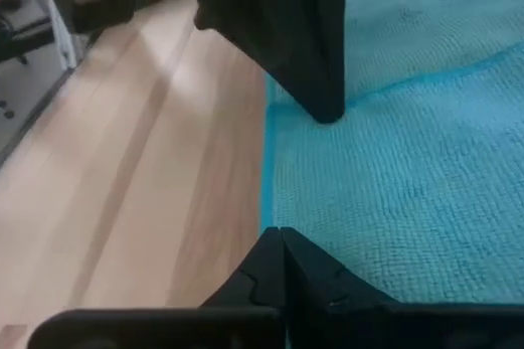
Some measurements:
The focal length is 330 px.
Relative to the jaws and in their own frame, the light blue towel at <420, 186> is 5.2 centimeters to the right, 1.4 centimeters up and 1.2 centimeters forward.
